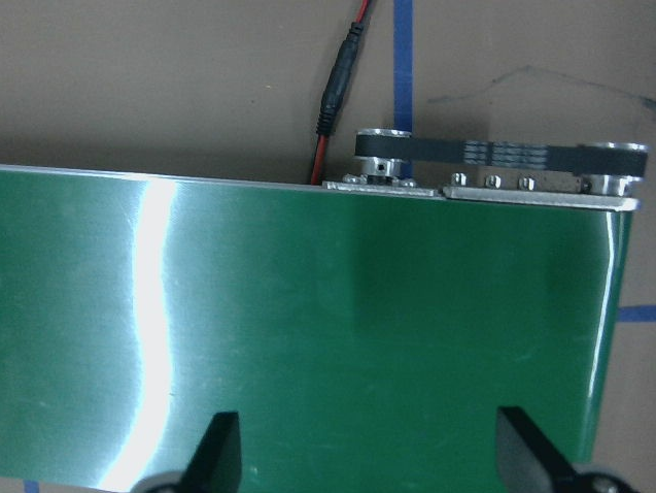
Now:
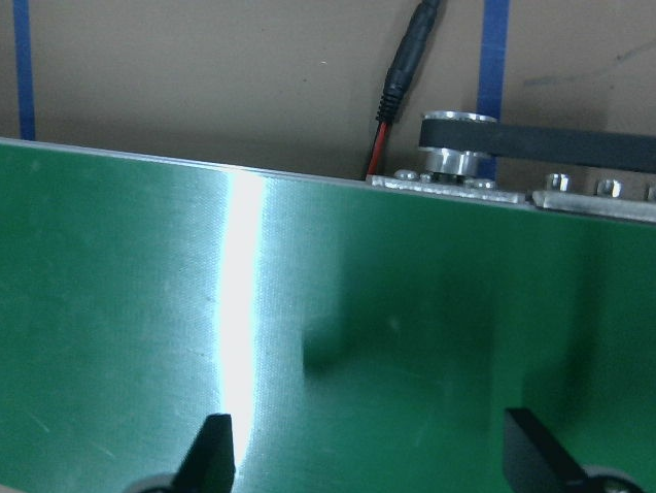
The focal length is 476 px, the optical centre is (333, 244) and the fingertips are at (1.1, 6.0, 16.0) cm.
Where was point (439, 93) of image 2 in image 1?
[364, 110]
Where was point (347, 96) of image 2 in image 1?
[290, 114]
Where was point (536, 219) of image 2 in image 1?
[446, 206]
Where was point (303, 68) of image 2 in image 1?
[250, 91]
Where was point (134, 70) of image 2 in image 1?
[93, 95]
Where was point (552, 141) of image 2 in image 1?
[452, 150]
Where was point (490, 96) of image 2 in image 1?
[403, 112]
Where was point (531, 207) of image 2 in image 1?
[443, 198]
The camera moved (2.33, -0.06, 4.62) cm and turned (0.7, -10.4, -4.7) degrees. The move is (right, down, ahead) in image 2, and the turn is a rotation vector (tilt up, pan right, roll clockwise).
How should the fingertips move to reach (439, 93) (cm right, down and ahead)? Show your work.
Same point in image 1: (364, 110)
Lens distortion: small
Without the rotation = (364, 110) rotated by (-0.7, 10.4, 4.7) degrees = (464, 119)
Shift in y = 119 − 93 = 26 px
Pixels from centre = 119 − 244 = -125 px
Depth = (focal length × move down − pixels from centre × move ahead) ÷ shift = (476 × (-0.06) − (-125) × 4.62) ÷ 26 = (-28.56 − (-577.5)) ÷ 26 = 548.94 ÷ 26 = 21.1 cm
Right of the camera = (x − centre x) × depth ÷ focal length = (439 − 333) × 21.1 ÷ 476 = 4.7 cm
Down from the camera = (y − centre y) × depth ÷ focal length = (93 − 244) × 21.1 ÷ 476 = -6.7 cm
Offset = (right, down, depth) − fingertips = (4.7, -6.7, 21.1) − (1.1, 6.0, 16.0) = (3.6, -12.7, 5.1) cm
Is that point where the fingertips would close? no
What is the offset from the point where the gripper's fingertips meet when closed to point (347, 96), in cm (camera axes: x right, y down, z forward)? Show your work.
Same point in image 1: (290, 114)
Lens distortion: small
Without the rotation = (290, 114) rotated by (-0.7, 10.4, 4.7) degrees = (387, 120)
Shift in x = 387 − 347 = 40 px
Pixels from centre = 387 − 333 = 54 px
Depth = (focal length × move right − pixels from centre × move ahead) ÷ shift = (476 × 2.33 − 54 × 4.62) ÷ 40 = (1109.08 − 249.48) ÷ 40 = 859.6 ÷ 40 = 21.5 cm
Right of the camera = (x − centre x) × depth ÷ focal length = (347 − 333) × 21.5 ÷ 476 = 0.6 cm
Down from the camera = (y − centre y) × depth ÷ focal length = (96 − 244) × 21.5 ÷ 476 = -6.7 cm
Offset = (right, down, depth) − fingertips = (0.6, -6.7, 21.5) − (1.1, 6.0, 16.0) = (-0.5, -12.7, 5.5) cm
Is that point where the fingertips would close? no
